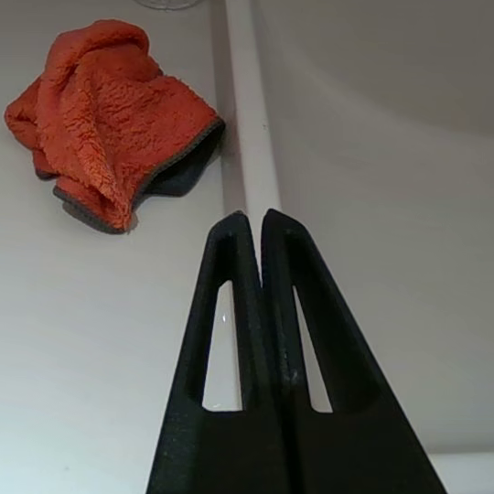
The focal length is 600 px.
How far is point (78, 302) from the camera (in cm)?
30.4
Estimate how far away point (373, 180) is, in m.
0.42
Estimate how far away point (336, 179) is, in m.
0.40
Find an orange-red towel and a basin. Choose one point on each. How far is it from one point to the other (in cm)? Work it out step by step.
Orange-red towel: pixel (118, 129), depth ≈ 32.4 cm
Basin: pixel (477, 92), depth ≈ 44.9 cm
Offset in the image plane ≈ 25.7 cm
Depth offset = 44.9 - 32.4 = 12.5 cm
Straight-line distance = sqrt(offset in the image plane^2 + depth offset^2) = sqrt(25.7^2 + 12.5^2) = 28.6 cm
